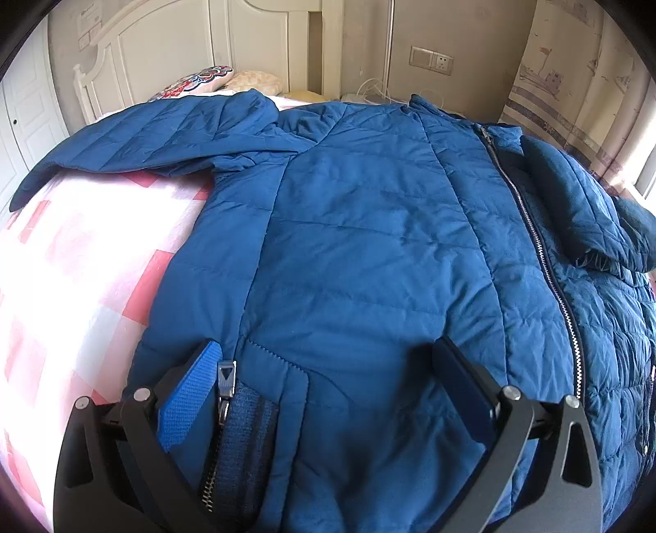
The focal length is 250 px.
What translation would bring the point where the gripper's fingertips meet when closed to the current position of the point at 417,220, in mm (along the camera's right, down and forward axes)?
(58, -66, 20)

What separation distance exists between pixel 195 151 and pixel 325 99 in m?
0.81

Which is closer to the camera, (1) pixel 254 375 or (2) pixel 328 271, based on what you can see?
(1) pixel 254 375

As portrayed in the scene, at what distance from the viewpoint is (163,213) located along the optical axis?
7.02 inches

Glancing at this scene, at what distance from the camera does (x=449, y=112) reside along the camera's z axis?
803mm

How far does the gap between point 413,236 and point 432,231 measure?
0.051ft

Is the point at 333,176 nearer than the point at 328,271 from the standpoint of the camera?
No

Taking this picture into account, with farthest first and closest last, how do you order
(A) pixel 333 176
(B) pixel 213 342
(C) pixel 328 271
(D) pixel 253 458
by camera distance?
(A) pixel 333 176 > (C) pixel 328 271 > (B) pixel 213 342 > (D) pixel 253 458

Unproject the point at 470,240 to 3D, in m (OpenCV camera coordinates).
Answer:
(0.091, -0.019, 0.142)

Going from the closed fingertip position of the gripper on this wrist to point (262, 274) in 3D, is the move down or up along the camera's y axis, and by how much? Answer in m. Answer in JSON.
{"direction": "up", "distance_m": 0.033}

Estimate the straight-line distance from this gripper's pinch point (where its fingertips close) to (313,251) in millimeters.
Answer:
45

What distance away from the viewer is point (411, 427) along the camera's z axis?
8.7cm

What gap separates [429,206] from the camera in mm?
159

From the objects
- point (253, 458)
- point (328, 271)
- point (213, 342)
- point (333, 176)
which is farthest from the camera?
point (333, 176)

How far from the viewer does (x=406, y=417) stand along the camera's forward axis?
9.0 centimetres

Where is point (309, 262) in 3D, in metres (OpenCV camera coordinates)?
(-0.009, -0.004, 0.129)

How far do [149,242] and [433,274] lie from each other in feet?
0.65

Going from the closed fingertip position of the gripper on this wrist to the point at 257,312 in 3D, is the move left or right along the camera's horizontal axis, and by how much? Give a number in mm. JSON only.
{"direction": "left", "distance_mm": 31}

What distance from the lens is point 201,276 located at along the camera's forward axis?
0.12 metres

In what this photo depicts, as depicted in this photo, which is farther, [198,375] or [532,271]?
[532,271]

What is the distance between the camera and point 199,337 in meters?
0.10

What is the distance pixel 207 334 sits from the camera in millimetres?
104

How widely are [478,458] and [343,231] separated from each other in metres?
0.14

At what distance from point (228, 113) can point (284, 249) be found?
17.7 cm

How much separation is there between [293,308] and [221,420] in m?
0.06

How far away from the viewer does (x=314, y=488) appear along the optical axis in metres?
0.07

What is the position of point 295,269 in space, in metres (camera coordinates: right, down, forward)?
(-0.015, 0.000, 0.126)
